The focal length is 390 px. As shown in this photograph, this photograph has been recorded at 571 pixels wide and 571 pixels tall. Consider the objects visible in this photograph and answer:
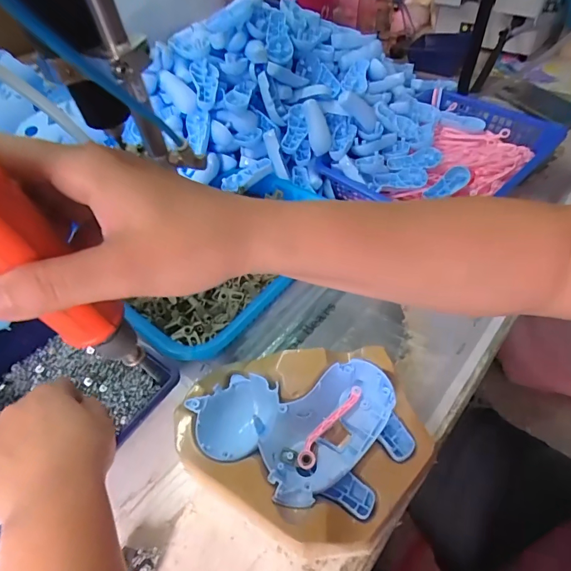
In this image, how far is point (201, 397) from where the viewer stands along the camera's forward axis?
32.8 cm

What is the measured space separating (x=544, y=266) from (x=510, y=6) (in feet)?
2.783

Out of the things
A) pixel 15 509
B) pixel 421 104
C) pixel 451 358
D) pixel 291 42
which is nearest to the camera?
pixel 15 509

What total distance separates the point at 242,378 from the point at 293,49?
0.421 m

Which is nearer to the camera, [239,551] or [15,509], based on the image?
[15,509]

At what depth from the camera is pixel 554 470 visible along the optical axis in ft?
1.465

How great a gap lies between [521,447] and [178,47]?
0.646 m

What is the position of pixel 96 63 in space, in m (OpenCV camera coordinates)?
(-0.089, -0.105, 0.186)

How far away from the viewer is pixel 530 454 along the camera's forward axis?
461 mm

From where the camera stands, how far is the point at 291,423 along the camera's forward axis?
325mm

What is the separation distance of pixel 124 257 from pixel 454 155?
1.727 ft

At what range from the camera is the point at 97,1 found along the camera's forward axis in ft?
0.568

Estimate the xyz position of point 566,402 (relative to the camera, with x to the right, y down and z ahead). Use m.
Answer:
(0.743, 0.310, 1.041)

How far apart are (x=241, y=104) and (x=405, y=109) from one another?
0.237 meters

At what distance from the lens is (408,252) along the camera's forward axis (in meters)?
0.223

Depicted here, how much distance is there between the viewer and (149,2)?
776 mm

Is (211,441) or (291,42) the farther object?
(291,42)

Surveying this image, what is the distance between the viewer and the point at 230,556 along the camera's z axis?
0.299 metres

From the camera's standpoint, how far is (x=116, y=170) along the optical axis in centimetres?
17.0

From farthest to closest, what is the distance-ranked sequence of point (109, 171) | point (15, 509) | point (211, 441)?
point (211, 441), point (15, 509), point (109, 171)

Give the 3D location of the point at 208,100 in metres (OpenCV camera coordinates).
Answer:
(-0.094, -0.227, 0.482)

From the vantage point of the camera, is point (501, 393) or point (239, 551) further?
point (501, 393)

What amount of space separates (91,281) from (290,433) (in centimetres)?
22.0
